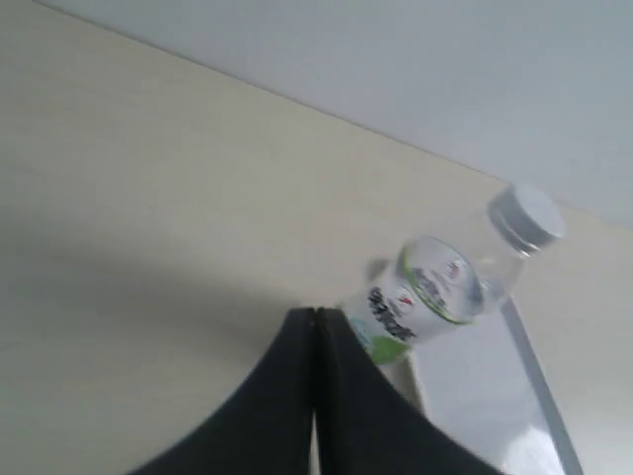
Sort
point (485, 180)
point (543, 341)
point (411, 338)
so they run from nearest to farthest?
point (411, 338) → point (543, 341) → point (485, 180)

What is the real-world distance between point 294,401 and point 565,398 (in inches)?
23.46

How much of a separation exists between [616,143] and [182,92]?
2.047ft

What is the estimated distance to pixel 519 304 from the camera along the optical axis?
0.627 m

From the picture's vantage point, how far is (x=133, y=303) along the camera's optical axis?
0.381m

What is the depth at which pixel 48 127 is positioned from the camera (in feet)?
1.428

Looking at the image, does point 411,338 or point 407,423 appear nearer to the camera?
point 407,423

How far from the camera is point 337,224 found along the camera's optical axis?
1.793 ft

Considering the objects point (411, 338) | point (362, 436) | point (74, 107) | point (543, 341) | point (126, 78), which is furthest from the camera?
point (543, 341)

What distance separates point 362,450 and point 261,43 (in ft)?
1.789

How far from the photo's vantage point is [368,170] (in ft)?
2.074

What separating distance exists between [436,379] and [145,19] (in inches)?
18.84

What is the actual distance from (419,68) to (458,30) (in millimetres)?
62

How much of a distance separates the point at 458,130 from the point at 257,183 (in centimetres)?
32.3

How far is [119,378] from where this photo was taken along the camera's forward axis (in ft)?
1.134

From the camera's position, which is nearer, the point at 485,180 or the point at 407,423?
the point at 407,423

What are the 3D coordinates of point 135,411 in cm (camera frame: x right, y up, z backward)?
(-12.3, -13.5, -33.9)

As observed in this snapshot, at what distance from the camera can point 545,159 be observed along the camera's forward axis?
0.750 m

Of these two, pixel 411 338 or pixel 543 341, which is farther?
pixel 543 341

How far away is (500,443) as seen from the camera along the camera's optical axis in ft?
1.565

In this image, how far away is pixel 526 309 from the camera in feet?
2.061

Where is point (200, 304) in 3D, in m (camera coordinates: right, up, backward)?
(-0.096, -0.074, -0.407)

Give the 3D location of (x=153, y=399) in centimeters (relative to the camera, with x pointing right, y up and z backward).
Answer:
(-11.4, -13.0, -34.8)
